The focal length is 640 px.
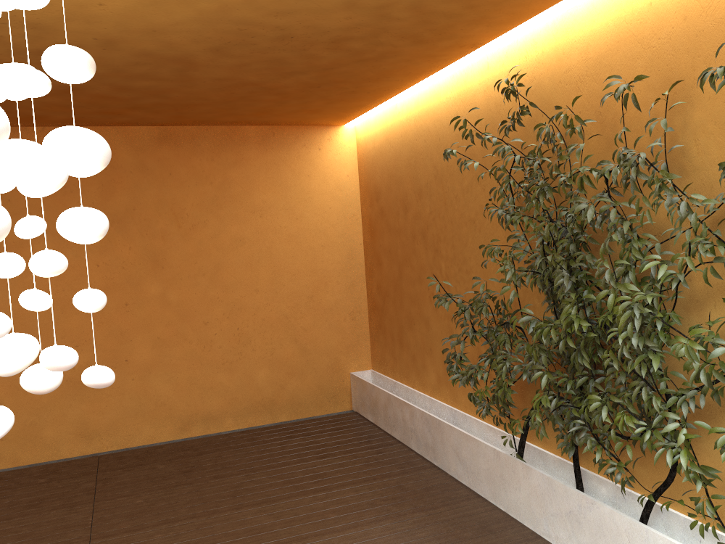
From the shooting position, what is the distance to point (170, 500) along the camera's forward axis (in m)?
4.68

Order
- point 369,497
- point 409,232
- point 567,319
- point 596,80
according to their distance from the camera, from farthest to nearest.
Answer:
point 409,232
point 369,497
point 596,80
point 567,319

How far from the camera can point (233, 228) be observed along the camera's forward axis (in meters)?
6.34

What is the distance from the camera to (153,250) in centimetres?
609

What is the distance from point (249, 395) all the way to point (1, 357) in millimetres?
5110

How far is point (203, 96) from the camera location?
499 cm

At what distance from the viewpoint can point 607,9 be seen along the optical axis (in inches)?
128

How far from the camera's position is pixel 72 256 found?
584 cm

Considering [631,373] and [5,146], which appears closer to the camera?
[5,146]

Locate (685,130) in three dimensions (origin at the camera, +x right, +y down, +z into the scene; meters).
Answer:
(1.45, -0.63, 2.89)

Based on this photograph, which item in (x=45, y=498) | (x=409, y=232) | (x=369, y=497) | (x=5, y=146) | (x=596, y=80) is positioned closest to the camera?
(x=5, y=146)

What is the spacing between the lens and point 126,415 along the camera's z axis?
6.04 metres

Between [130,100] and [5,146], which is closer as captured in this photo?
[5,146]

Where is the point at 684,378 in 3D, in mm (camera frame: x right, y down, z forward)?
(1384, 460, 2766)

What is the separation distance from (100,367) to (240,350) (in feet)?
16.0

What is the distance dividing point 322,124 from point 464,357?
3.37 meters

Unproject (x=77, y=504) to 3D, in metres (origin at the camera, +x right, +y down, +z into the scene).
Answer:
(-2.09, 1.71, 4.74)

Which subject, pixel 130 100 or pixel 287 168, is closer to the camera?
pixel 130 100

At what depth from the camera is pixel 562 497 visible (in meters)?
3.55

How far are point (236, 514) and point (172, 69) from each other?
9.82 ft

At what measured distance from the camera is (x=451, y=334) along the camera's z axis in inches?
202

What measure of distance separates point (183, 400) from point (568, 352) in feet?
13.2

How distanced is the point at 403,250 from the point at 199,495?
8.77ft
